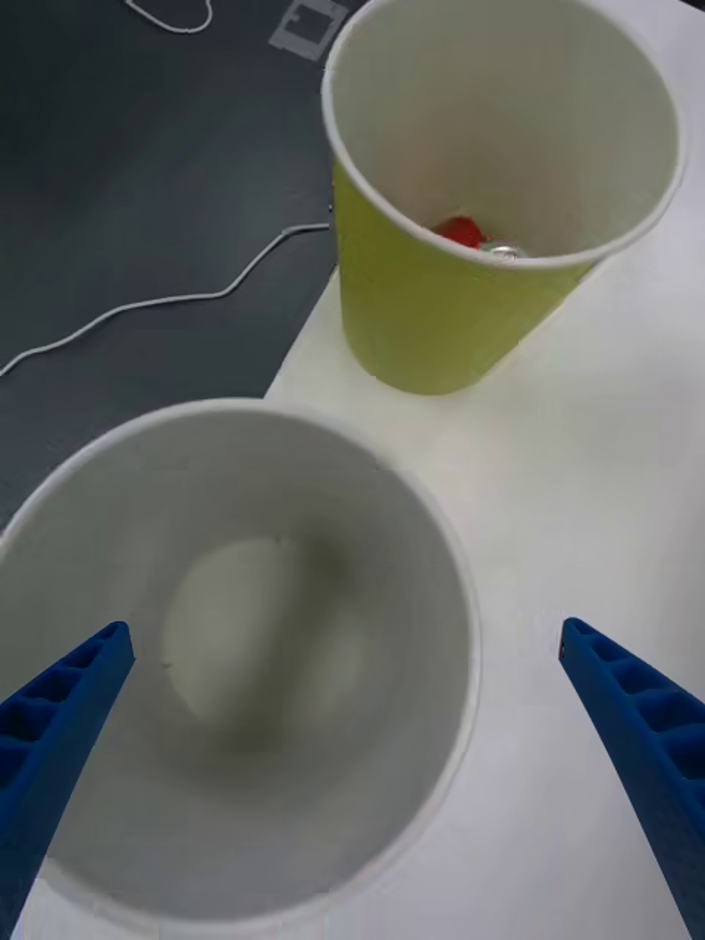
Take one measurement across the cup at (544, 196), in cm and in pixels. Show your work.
Real span ≈ 18.1 cm
Endpoints: (335, 196), (670, 196)
Span in pixels = 670 − 335 = 335 px
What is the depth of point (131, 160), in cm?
150.6
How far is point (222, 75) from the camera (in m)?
1.596
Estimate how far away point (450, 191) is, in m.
0.498
